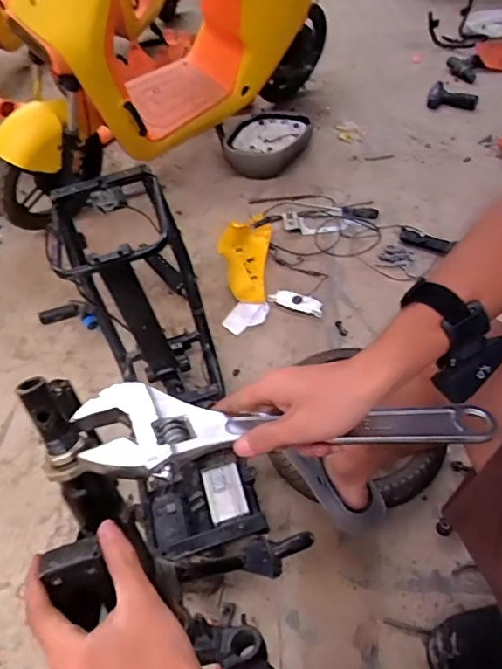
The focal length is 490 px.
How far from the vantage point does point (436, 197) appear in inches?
64.82

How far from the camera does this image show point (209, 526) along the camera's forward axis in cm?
89.6

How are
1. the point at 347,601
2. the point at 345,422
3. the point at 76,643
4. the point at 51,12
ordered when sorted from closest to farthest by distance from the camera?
the point at 76,643, the point at 345,422, the point at 347,601, the point at 51,12

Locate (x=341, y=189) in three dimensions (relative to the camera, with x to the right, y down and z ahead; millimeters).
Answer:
(320, -511, 1723)

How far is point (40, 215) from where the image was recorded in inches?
60.53

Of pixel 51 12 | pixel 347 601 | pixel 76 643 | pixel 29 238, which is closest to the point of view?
pixel 76 643

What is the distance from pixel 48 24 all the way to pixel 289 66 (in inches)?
46.87

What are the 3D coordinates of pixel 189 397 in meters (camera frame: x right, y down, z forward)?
(-0.132, 0.135, 1.052)

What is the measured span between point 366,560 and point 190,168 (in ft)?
4.980

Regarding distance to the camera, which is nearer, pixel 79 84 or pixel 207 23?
pixel 79 84

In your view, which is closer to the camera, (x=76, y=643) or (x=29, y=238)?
(x=76, y=643)

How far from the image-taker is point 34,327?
1354 millimetres

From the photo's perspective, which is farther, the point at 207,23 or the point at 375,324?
the point at 207,23

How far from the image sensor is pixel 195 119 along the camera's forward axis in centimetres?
180.7

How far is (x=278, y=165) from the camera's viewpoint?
71.48 inches

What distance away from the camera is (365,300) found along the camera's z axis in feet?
4.318

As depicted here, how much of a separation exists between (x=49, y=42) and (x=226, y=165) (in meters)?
0.818

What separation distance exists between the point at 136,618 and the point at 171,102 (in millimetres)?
1726

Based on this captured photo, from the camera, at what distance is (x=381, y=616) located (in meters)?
0.808

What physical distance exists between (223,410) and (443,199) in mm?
1482

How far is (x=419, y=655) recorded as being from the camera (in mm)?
758

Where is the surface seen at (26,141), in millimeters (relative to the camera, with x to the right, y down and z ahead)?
(-606, -523, 1352)

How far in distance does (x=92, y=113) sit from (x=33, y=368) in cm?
75.1
